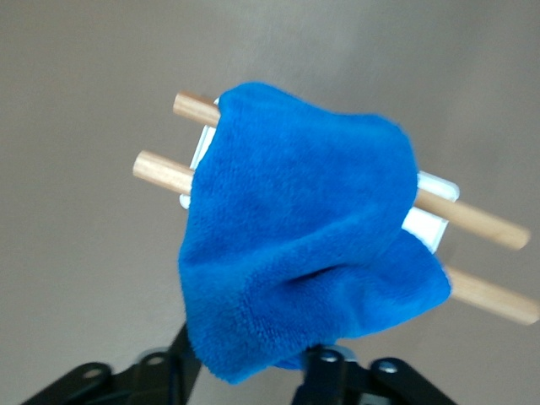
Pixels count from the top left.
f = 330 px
Prompt: Is the towel at (294, 245)'s width under 18 centimeters? Reply YES or NO.
Response: YES

Prompt: Estimate the distance between the camera and the towel at (294, 245). Tell me briefly.
Response: About 13.3 centimeters from the camera.

Prompt: Distance, the rods at (161, 171) to the towel at (294, 245)? Tell me briefly.
Response: That's roughly 7.7 centimeters.

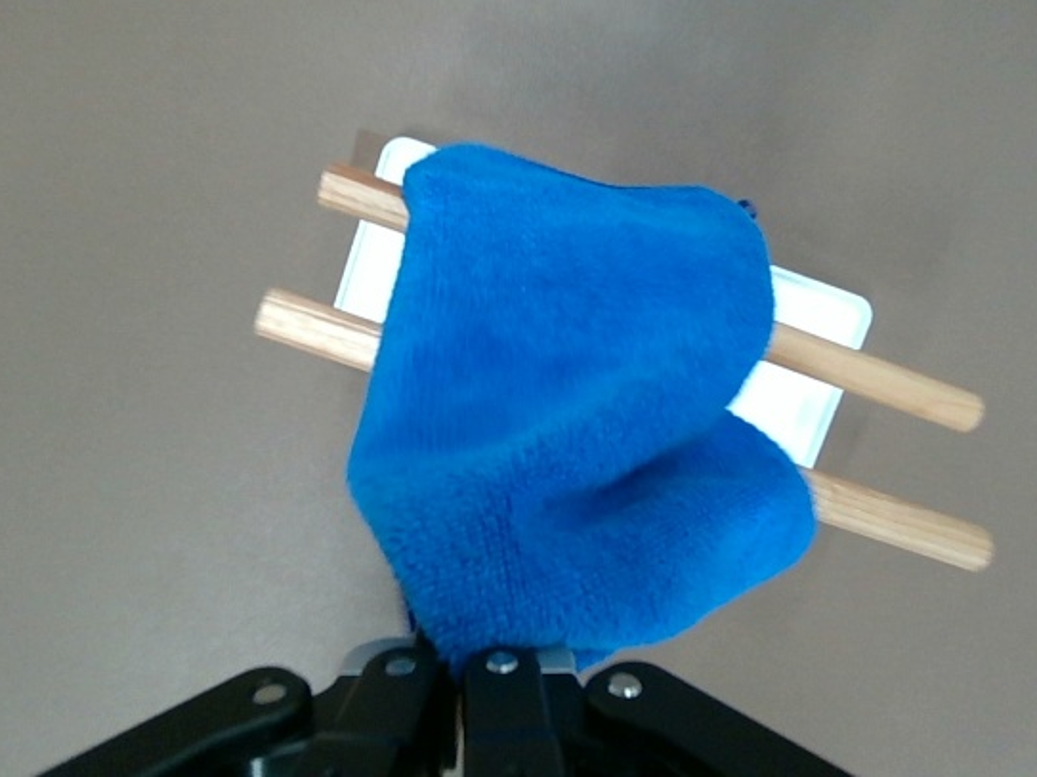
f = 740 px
Prompt: Estimate the distance between the camera and the towel at (570, 398). Tell me briefly.
Response: About 17.0 centimeters from the camera.

Prompt: Distance, the towel at (570, 398) to the rods at (879, 378)? Tell me briefly.
Response: That's roughly 13.9 centimeters.

